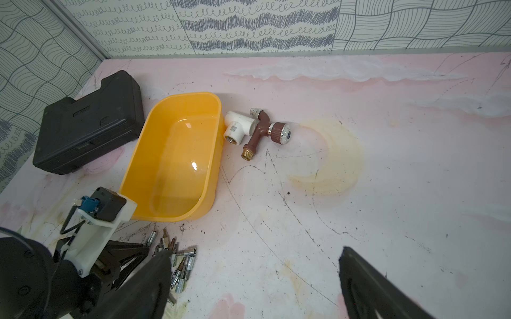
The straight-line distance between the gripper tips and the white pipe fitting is 0.290 m.
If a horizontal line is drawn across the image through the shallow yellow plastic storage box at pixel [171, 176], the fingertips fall below it.
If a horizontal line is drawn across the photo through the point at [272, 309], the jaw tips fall above it.
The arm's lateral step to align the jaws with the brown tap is 0.044 m right.
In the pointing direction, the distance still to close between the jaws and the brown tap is 0.258 m.
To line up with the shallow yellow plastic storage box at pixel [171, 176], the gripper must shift left.
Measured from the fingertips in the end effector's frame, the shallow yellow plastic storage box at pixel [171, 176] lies 0.175 m left, 0.117 m down and 0.255 m forward.
